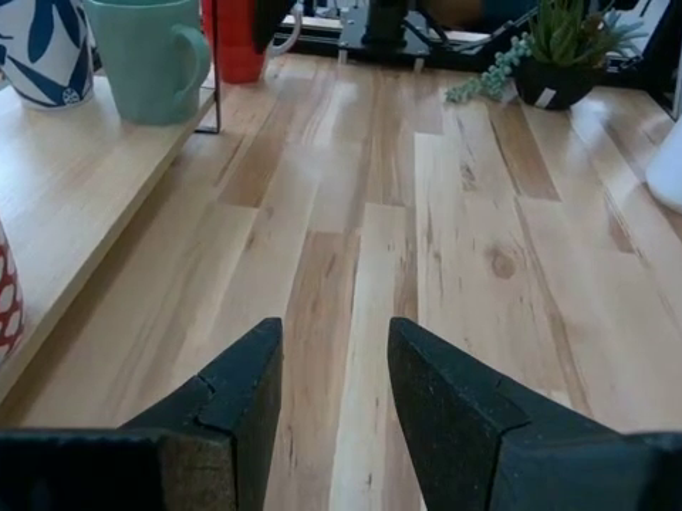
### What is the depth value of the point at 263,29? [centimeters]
About 50.4 cm

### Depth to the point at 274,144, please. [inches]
About 18.5 in

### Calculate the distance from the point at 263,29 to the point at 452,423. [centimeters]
About 52.2 cm

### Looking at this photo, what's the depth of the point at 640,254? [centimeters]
About 38.9 cm

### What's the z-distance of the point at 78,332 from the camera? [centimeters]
About 27.2 cm

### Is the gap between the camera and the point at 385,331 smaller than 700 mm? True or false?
True

